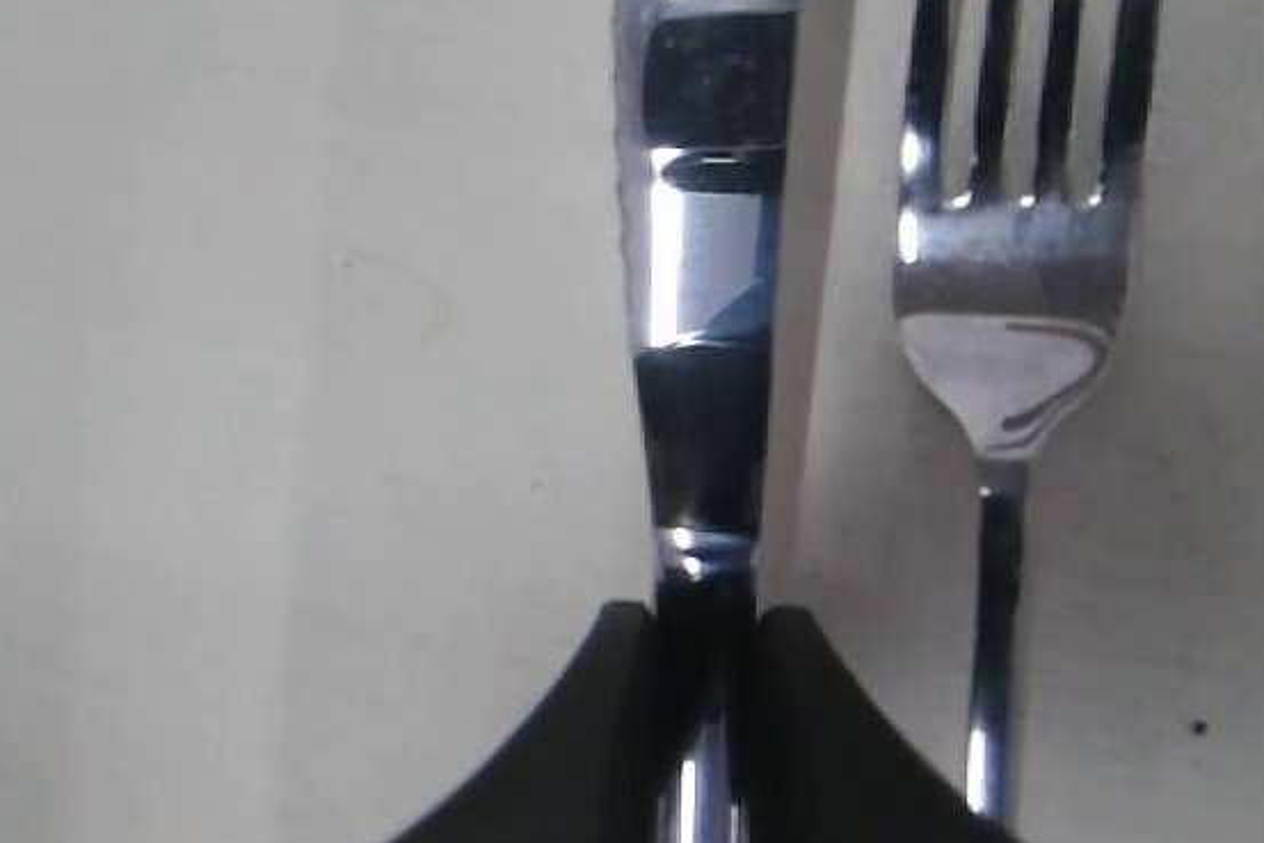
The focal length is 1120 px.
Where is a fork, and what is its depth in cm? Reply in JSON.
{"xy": [1013, 266], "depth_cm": 12.3}
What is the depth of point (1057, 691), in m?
0.13
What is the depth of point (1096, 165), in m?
0.12
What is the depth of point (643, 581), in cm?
13.8
